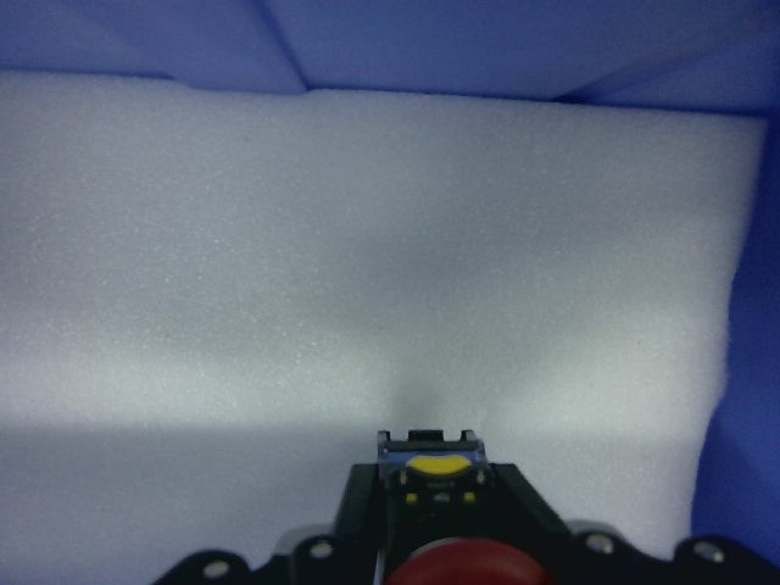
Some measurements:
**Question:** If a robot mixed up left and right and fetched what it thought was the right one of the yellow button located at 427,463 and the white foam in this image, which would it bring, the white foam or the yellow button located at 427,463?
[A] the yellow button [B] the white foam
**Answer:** [B] the white foam

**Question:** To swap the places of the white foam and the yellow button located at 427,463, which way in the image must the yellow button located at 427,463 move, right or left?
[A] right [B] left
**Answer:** [B] left

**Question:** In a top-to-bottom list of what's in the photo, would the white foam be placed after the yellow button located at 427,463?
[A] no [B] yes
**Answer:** [A] no

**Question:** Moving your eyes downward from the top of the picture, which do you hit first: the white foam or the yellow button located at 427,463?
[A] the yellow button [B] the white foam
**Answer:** [B] the white foam

